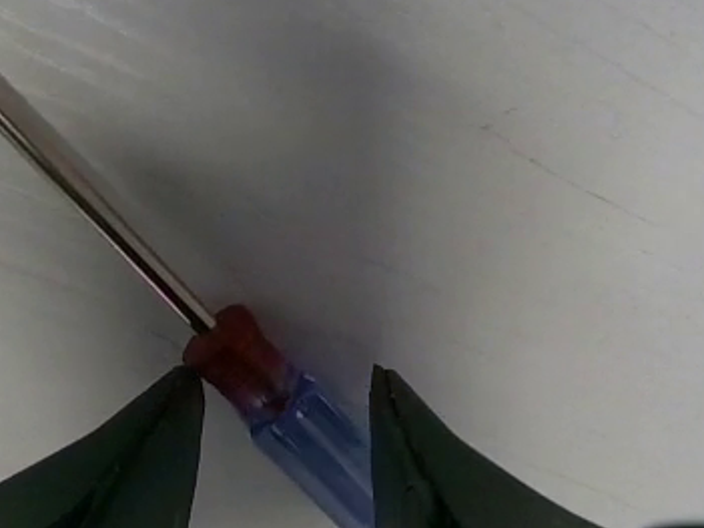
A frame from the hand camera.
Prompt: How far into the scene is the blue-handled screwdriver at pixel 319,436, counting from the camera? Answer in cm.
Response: 15.1 cm

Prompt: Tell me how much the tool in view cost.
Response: I can't tell its price from the photo.

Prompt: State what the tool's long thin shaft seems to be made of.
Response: It seems to be made of shiny metal.

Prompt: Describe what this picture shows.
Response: A screwdriver with a metal shaft and a red and translucent blue handle lies on a scuffed, light grey surface, with two dark gripper fingers at the bottom of the view.

